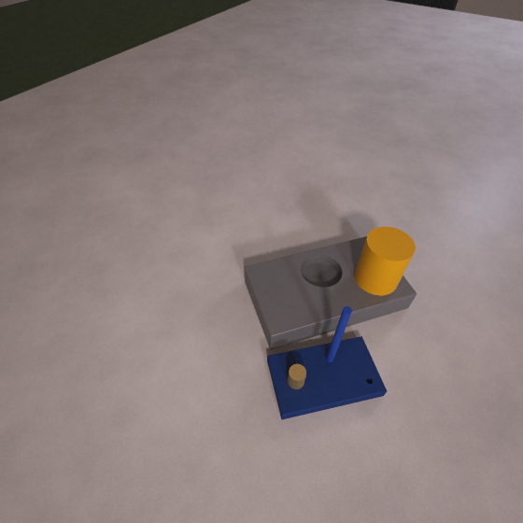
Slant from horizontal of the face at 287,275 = 0°
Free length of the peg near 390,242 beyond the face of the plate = 4 centimeters
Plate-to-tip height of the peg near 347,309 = 6 centimeters
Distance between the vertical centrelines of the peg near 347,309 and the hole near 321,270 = 7 centimeters
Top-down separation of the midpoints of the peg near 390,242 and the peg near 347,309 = 7 centimeters
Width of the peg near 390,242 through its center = 3 centimeters
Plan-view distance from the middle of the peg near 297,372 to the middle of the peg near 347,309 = 3 centimeters
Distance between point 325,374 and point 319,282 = 7 centimeters
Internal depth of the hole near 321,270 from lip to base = 1 centimeter
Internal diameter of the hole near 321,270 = 3 centimeters
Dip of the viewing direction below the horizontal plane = 49°
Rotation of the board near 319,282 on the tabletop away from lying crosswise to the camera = 18°
